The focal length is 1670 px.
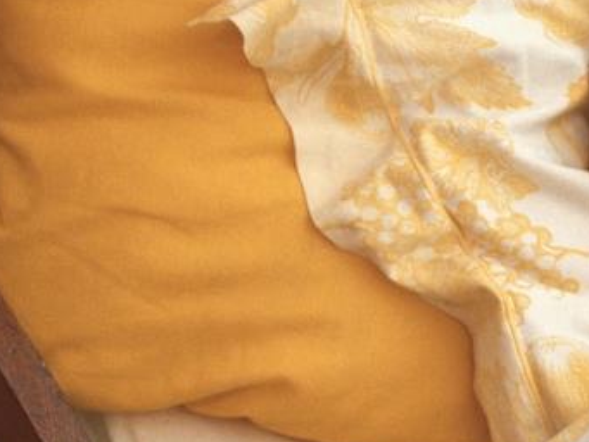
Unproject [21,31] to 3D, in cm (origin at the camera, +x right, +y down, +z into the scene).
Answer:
(-17, -12, 108)

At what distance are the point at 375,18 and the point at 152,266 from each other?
206 mm

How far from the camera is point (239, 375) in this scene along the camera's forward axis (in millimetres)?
1034

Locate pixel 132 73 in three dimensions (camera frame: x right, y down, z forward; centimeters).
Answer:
(-10, -9, 106)

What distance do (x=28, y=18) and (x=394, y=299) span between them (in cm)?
29

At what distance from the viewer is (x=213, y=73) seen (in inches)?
42.1

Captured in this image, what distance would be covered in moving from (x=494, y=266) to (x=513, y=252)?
1 cm

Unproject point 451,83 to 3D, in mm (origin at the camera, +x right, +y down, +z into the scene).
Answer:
(99, -87, 1051)

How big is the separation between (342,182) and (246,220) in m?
0.07

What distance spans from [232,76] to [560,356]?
27 cm

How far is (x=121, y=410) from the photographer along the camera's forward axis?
1073mm

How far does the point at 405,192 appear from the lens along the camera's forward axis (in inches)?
41.1

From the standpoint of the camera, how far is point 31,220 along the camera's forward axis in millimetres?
1079

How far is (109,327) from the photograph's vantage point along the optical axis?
1054 mm

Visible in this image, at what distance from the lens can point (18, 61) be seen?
109 cm

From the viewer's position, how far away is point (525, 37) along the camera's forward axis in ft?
3.52

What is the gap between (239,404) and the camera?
1053 millimetres

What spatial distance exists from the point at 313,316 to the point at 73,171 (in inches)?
6.9
